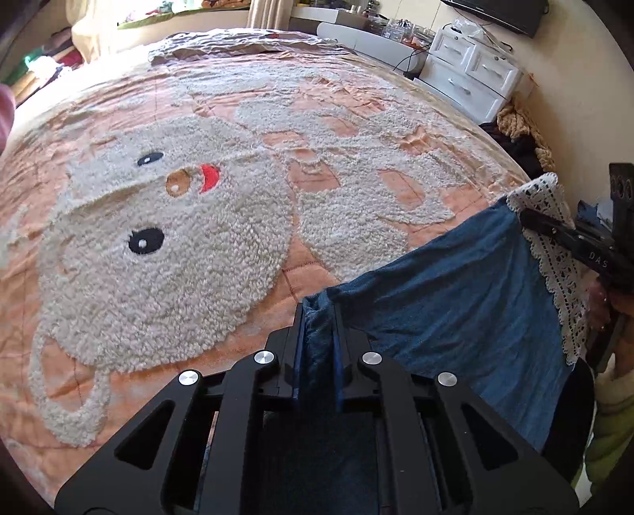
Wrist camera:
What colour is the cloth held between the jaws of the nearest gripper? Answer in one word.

Blue

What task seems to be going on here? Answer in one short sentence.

Two grippers are holding a blue garment over a bed, seemingly to fold it or spread it out.

Is point column 375, row 250 or is point column 170, row 237 the farther one from the camera?

point column 375, row 250

Give me the depth of the bed at column 357, row 131. Give it in centimeters. Roughly is fine. Say it as you would aloud.

twenty-nine centimetres

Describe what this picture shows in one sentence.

Black grippers hold a blue piece of clothing with white lacy trim above a bed with a fluffy peach and white animal-patterned cover, with white drawers in the background.

Can you tell me which is farther away, point column 111, row 212 or point column 264, row 393?

point column 111, row 212

What's the depth to the blue pants at column 456, row 285 (centimeters)? Roughly is fine. Say it as you would aloud.

fourteen centimetres

